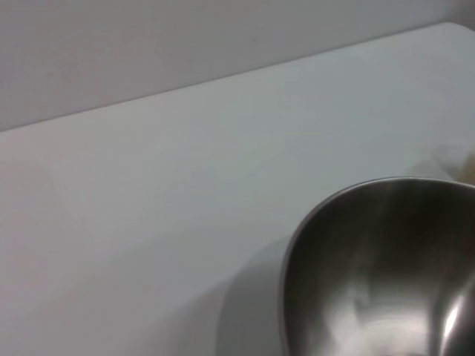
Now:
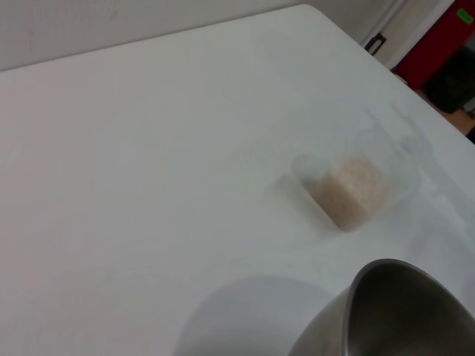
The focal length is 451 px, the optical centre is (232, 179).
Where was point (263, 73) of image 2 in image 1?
[396, 79]
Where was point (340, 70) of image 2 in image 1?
out of view
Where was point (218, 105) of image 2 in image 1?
[347, 107]
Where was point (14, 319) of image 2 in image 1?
[169, 254]
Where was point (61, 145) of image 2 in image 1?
[207, 139]
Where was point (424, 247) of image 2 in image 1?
out of view
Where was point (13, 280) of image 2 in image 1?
[169, 228]
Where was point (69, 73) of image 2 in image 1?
[215, 90]
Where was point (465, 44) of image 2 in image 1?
out of view
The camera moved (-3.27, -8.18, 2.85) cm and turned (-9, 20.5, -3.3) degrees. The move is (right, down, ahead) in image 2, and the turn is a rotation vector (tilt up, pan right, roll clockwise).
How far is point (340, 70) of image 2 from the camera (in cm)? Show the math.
In image 1: out of view, so can't triangulate
Depth by eye ≈ 67.0 cm
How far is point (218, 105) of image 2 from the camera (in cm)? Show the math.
In image 1: (347, 107)
Lens distortion: small
Without the rotation = (347, 107) rotated by (9, -20.5, 3.3) degrees = (190, 36)
Shift in y = 36 - 105 = -69 px
Pixels from centre = 36 - 179 = -143 px
Depth = (focal length × move down - pixels from centre × move ahead) / shift = (451 × (-8.18) - (-143) × 2.85) / (-69) = (-3689.18 - (-407.55)) / (-69) = -3281.63 / (-69) = 47.6 cm
